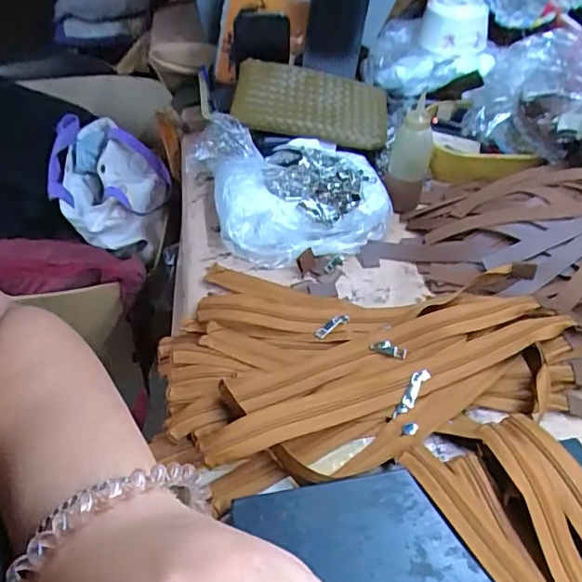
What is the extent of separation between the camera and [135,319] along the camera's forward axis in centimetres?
74.2

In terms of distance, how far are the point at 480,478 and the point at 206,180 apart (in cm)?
50.1

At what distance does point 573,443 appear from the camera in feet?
1.459

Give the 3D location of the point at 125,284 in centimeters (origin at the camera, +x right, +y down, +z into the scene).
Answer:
(-22.5, -1.0, 71.7)

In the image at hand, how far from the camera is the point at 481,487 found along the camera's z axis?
1.336 feet

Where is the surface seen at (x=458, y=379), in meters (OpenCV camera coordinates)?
(0.155, 0.082, 0.486)

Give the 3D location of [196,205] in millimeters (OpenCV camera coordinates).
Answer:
(-121, -111, 676)

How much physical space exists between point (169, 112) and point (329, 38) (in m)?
0.251

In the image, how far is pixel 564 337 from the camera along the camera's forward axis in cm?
50.3

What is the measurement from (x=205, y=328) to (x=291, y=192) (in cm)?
19.6

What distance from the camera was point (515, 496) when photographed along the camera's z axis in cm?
39.2

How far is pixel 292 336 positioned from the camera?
53.2cm

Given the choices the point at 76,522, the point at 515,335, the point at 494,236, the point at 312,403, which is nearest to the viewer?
the point at 76,522

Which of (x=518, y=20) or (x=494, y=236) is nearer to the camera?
(x=494, y=236)

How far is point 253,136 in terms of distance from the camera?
0.683 meters

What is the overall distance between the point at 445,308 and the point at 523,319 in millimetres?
74

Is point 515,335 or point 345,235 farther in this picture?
point 345,235

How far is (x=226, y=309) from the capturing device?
1.725 feet

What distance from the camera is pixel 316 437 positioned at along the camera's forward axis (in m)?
0.446

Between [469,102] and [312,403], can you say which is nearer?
[312,403]

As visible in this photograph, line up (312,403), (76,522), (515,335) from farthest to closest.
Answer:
(515,335) > (312,403) > (76,522)

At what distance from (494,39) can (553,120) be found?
0.728ft

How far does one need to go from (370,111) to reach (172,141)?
0.313m
